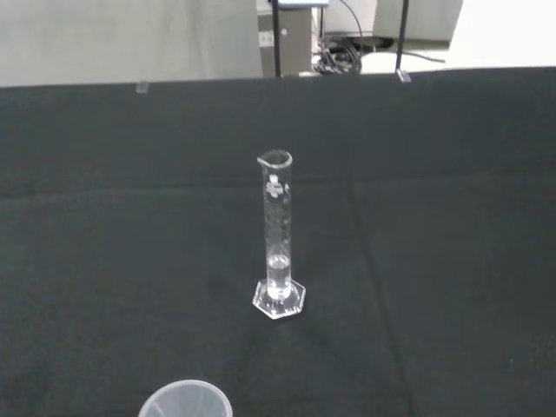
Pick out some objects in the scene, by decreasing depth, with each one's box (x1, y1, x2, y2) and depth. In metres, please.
1. black cable bundle: [314, 38, 362, 75]; 2.801 m
2. glass graduated cylinder: [264, 175, 291, 300]; 0.496 m

